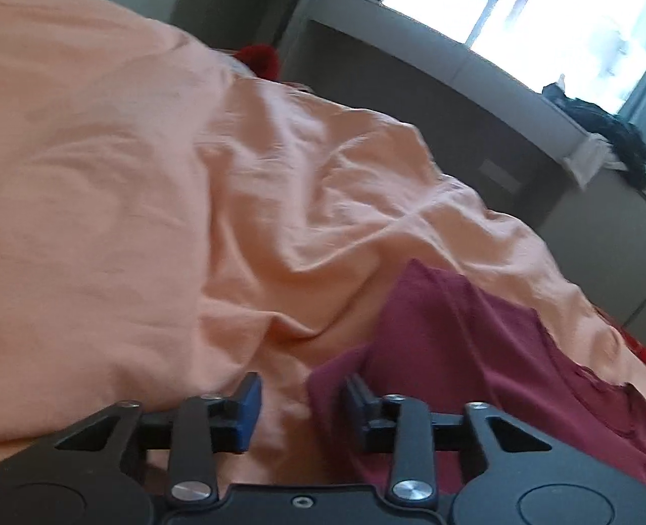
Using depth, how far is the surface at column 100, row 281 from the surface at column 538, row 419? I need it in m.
Best guess: 0.262 meters.

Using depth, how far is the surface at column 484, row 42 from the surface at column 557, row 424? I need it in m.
Best guess: 2.375 meters.

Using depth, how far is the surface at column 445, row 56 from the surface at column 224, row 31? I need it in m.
Best guess: 1.249 meters.

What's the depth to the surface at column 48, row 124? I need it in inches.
8.3 inches, roughly.

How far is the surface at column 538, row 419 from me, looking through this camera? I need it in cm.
Looks like 20.8 centimeters.

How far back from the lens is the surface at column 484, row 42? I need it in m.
Roughly 1.880 meters from the viewpoint.

